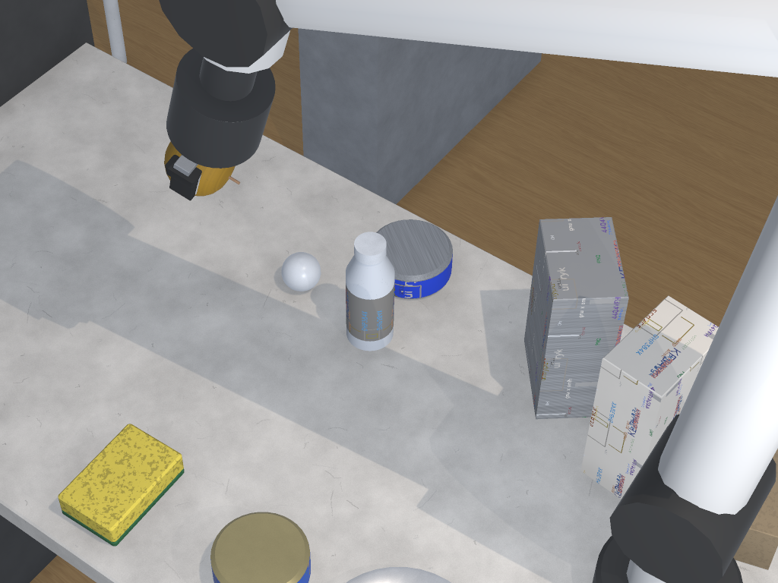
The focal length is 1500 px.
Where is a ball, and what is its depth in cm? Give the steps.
Position in the image: (301, 271)
Opposite edges: (281, 271), (320, 271)
Apparent size = 320 - 281 = 39 px
True size: about 3.9 cm
Depth = focal length * true size / apparent size = 1500 * 3.9 / 39 = 150.0 cm
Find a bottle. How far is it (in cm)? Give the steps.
Position in the image: (370, 294)
Opposite edges: (346, 291), (393, 291)
Apparent size = 393 - 346 = 47 px
True size: about 4.5 cm
Depth = focal length * true size / apparent size = 1500 * 4.5 / 47 = 143.6 cm
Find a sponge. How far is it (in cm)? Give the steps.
Position in the image: (121, 484)
Opposite edges: (82, 526), (159, 442)
Apparent size = sqrt((159 - 82)^2 + (526 - 442)^2) = 114 px
True size: about 10.1 cm
Depth = focal length * true size / apparent size = 1500 * 10.1 / 114 = 132.9 cm
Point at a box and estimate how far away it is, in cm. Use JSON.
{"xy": [573, 313], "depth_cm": 130.0}
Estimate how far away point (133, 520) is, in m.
1.325
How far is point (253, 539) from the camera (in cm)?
128.6
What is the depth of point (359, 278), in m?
1.397
